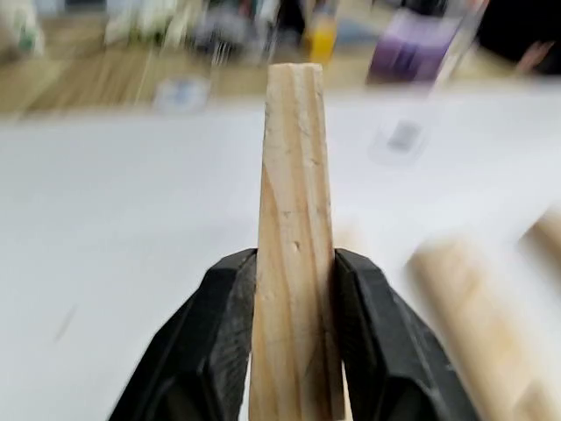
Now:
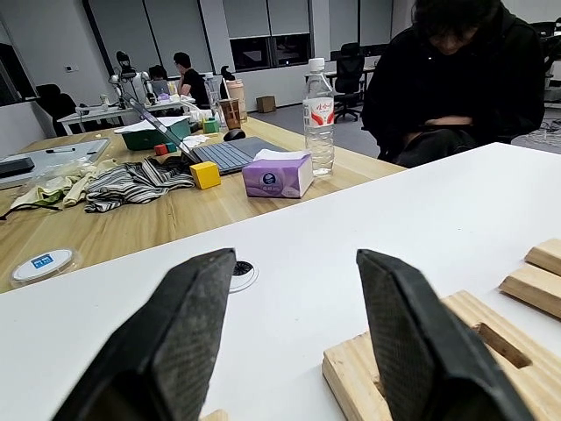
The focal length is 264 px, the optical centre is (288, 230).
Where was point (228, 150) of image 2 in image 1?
hidden
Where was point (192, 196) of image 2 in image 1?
hidden
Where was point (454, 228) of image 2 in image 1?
out of view
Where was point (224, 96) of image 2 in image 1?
out of view
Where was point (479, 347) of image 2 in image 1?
on the gripper
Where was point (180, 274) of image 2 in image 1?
on the gripper
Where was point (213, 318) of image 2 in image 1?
on the gripper
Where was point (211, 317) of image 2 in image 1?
on the gripper
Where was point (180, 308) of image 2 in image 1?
on the gripper
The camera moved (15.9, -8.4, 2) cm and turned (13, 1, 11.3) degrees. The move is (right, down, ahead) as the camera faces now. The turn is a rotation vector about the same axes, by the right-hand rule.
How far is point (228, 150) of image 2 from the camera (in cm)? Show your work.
Match in image 1: hidden, so can't triangulate
Depth by eye ≈ 78.0 cm
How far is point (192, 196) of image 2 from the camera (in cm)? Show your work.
Match in image 1: hidden, so can't triangulate
Depth by eye ≈ 53.6 cm
